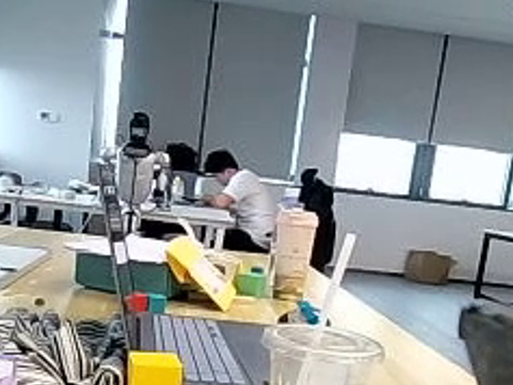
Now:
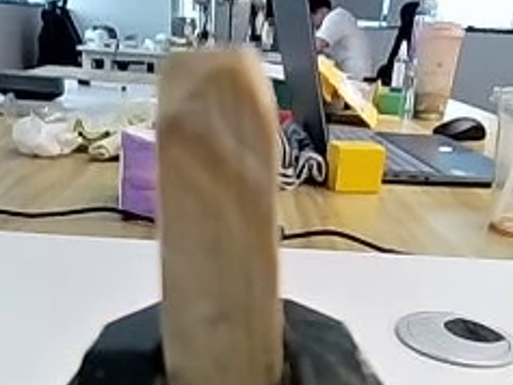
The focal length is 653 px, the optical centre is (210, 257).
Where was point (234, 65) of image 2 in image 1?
moved
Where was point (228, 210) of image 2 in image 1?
moved
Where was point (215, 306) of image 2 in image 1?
moved
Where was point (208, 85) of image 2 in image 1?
moved
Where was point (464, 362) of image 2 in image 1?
out of view
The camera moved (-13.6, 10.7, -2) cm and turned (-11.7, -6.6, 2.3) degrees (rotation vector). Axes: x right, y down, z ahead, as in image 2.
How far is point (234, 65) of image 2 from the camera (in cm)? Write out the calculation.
Same point in image 1: it moved, so can't triangulate
Depth by eye: about 6.4 cm
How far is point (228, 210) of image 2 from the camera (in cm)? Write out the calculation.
Same point in image 1: it moved, so can't triangulate
Depth by eye: about 6.6 cm
